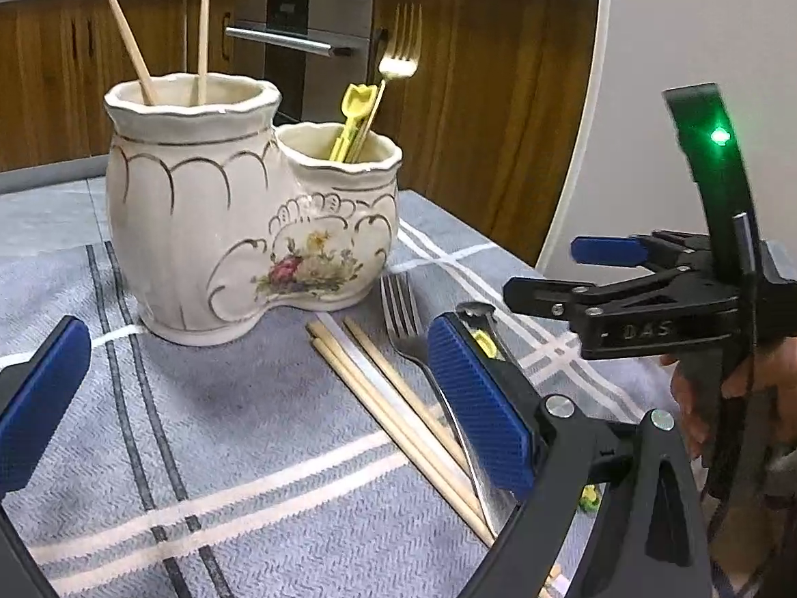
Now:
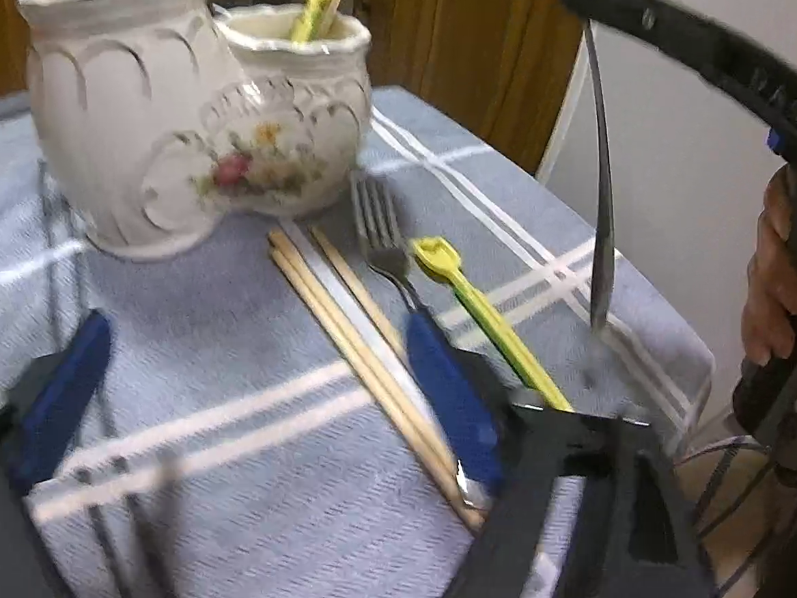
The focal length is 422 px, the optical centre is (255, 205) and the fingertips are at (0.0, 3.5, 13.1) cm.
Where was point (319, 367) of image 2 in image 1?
[362, 436]
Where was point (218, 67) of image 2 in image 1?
[280, 181]
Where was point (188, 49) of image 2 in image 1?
[262, 167]
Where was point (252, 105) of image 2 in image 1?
[306, 215]
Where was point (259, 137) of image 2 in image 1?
[311, 242]
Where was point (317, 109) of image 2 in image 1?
[359, 219]
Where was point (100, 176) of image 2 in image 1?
[175, 271]
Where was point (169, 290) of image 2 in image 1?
[224, 371]
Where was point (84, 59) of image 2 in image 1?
[175, 169]
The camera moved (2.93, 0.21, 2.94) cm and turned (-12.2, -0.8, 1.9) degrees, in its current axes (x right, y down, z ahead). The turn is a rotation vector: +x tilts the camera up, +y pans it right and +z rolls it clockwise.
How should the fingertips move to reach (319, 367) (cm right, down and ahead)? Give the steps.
Match in image 1: (362, 436)
Lens distortion: too large to triangulate
Depth by eye: about 16.0 cm
Right of the camera: about 2.6 cm
Down from the camera: about 6.5 cm
Offset = (right, down, depth) - fingertips = (2.6, 6.5, 16.0) - (0.0, 3.5, 13.1) = (2.6, 3.0, 2.9) cm
Is that point where the fingertips would close? no
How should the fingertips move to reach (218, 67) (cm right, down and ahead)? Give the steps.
Match in image 1: (280, 181)
Lens distortion: small
Without the rotation = (280, 181) rotated by (12.2, 0.8, -1.9) degrees = (285, 87)
Shift in x = 285 - 218 = 67 px
Pixels from centre = 285 - 255 = 30 px
Depth = (focal length * move right - pixels from centre * move ahead) / shift = (422 * 2.93 - 30 * 2.94) / 67 = (1236.46 - 88.2) / 67 = 1148.26 / 67 = 17.1 cm
Right of the camera: about -1.5 cm
Down from the camera: about -5.9 cm
Offset = (right, down, depth) - fingertips = (-1.5, -5.9, 17.1) - (0.0, 3.5, 13.1) = (-1.5, -9.4, 4.0) cm
Is that point where the fingertips would close? no
